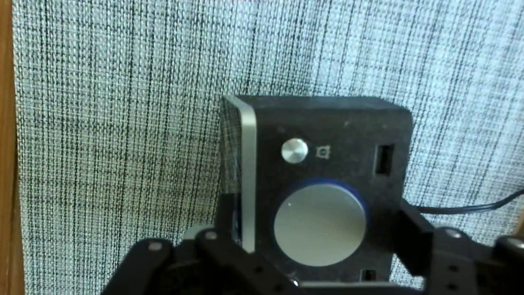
how wide the round silver top disc @ column 320, row 224 is (m)? Return JSON. Answer: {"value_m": 0.038}
The clock @ column 333, row 120 is how far from the round silver top disc @ column 320, row 224 (m)? Return JSON. Answer: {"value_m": 0.044}
